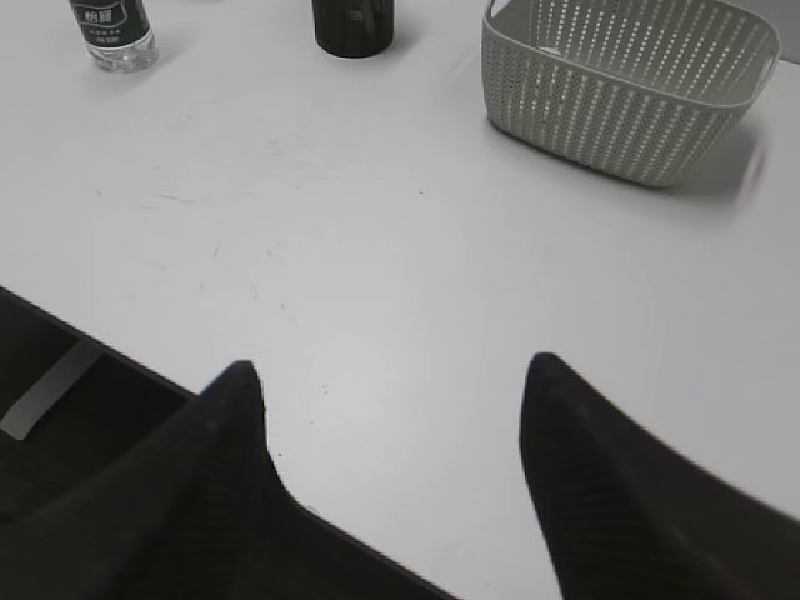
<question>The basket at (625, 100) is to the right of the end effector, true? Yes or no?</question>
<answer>yes</answer>
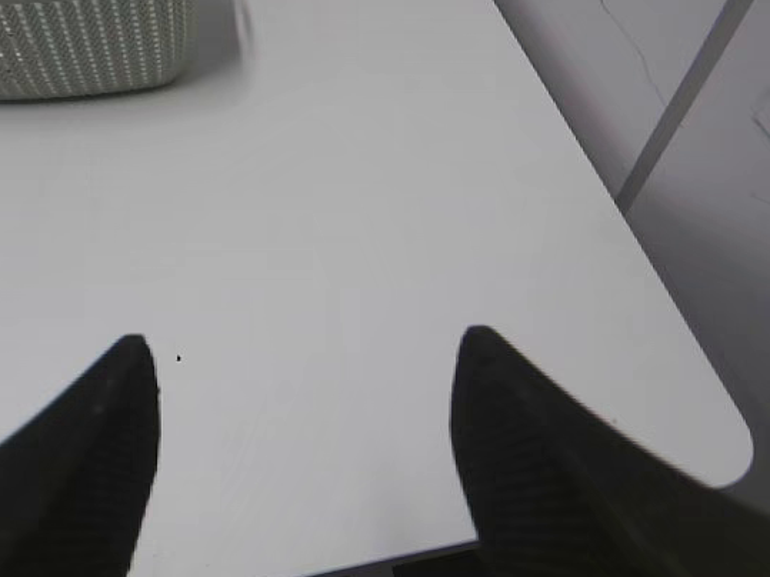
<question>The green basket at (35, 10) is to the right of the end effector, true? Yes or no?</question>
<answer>no</answer>
